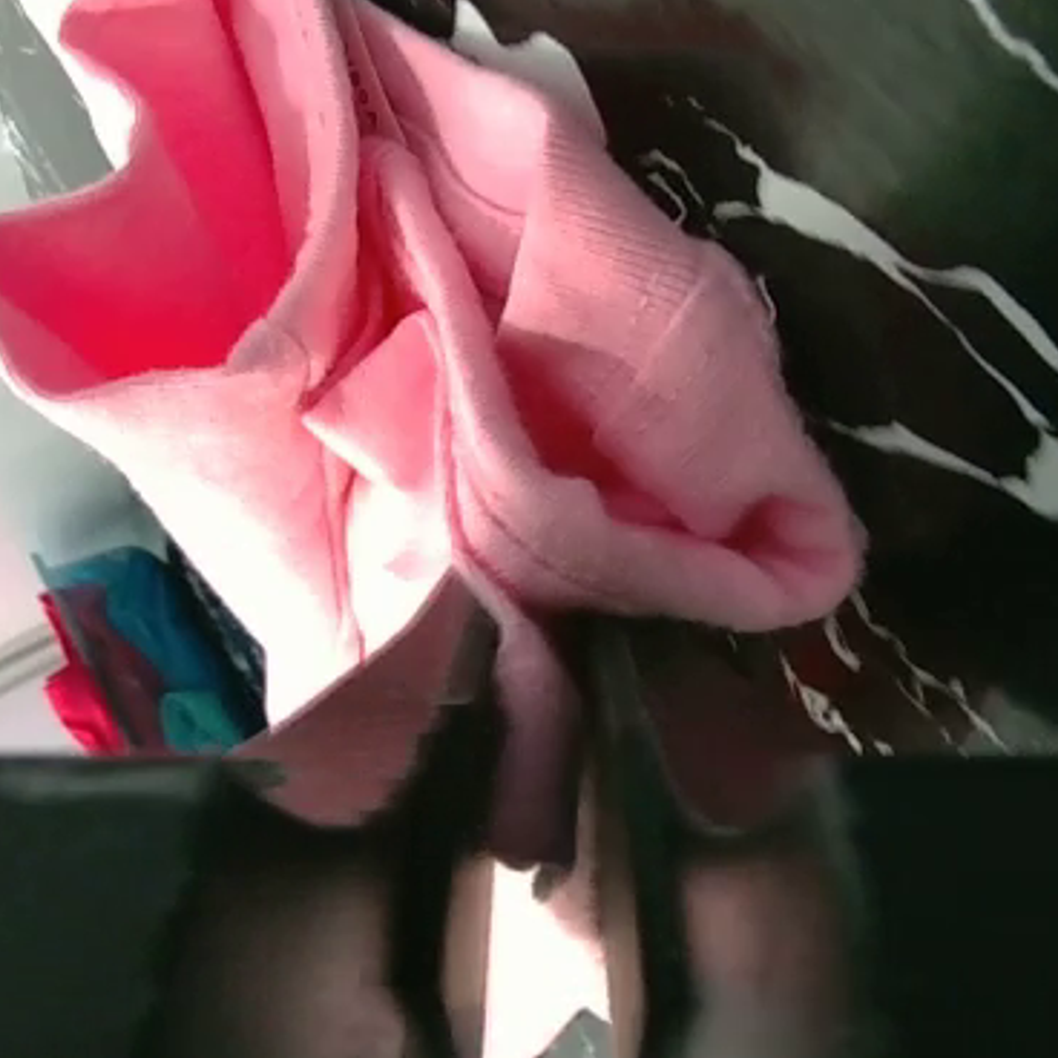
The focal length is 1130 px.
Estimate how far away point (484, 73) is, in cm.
12.8
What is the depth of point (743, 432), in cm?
11.1
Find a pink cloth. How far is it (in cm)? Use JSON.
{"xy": [366, 311], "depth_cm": 14.5}
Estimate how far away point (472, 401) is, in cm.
11.4
